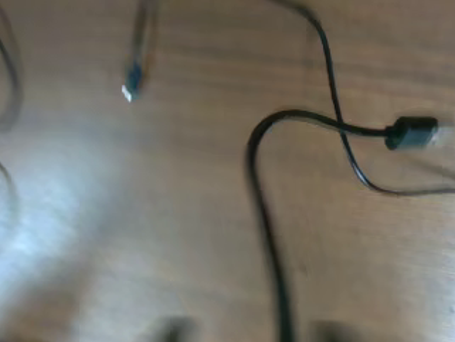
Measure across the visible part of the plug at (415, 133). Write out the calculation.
Actual size ≈ 3.1 cm
Endpoints: (386, 133), (435, 133)
Size in the image = 435 - 386 = 49 px
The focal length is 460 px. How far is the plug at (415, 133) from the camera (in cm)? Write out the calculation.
Distance = focal length · actual size / size in the image = 460 · 3.1 / 49 = 29.1 cm
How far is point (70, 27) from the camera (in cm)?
35.5
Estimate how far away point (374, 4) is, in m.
0.285
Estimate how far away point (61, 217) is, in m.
0.419
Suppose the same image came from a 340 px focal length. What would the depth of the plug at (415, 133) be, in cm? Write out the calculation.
Distance = focal length · actual size / size in the image = 340 · 3.1 / 49 = 21.5 cm
